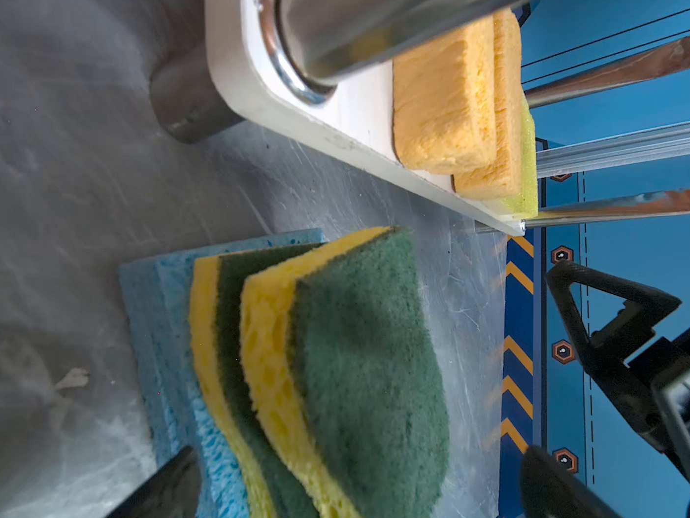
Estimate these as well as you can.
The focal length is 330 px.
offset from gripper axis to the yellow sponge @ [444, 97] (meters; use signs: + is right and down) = 0.033, -0.089
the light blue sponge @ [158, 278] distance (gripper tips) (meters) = 0.077
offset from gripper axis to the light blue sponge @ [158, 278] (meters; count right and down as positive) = -0.058, -0.045
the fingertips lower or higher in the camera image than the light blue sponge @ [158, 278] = lower
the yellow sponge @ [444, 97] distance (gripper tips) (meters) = 0.124
